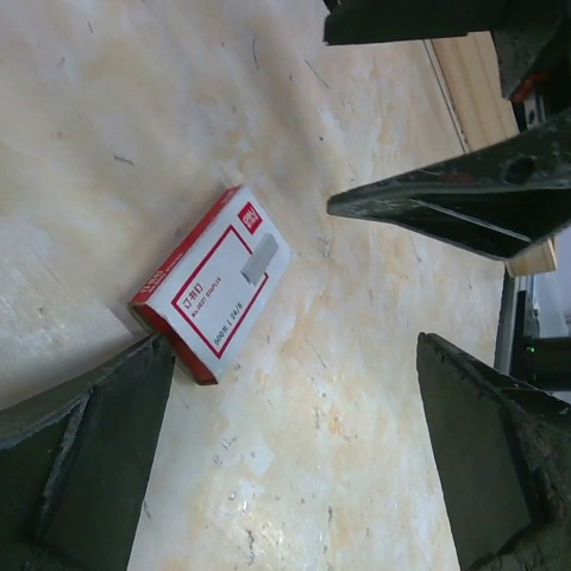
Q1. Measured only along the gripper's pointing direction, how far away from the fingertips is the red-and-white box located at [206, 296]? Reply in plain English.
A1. The along-axis distance from the fingertips to the red-and-white box located at [206, 296] works out to 17 millimeters.

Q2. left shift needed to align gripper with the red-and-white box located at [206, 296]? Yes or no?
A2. Yes

